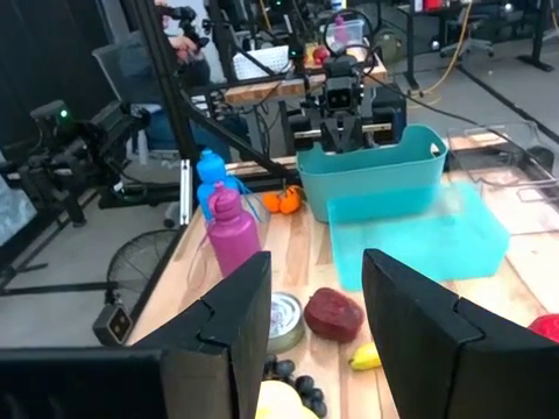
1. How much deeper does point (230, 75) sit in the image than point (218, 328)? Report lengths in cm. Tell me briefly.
Close to 188 centimeters.
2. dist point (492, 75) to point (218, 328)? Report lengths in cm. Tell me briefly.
Roughly 502 centimeters.
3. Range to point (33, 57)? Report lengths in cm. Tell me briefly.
Depth: 253 centimeters.
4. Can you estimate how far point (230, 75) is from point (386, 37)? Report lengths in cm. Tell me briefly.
343 centimeters or so.
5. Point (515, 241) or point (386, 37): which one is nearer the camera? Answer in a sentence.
The closer one is point (515, 241).
